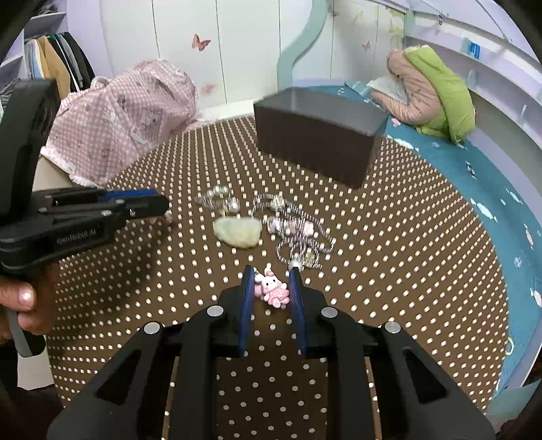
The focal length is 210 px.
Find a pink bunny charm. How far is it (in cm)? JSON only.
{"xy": [268, 286], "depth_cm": 14.2}
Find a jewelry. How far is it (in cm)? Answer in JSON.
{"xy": [219, 199], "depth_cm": 21.5}
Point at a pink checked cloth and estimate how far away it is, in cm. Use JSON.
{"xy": [104, 126], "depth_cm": 51.7}
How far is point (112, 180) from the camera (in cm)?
26.1
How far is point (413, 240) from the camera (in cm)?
16.6
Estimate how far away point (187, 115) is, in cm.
98.9
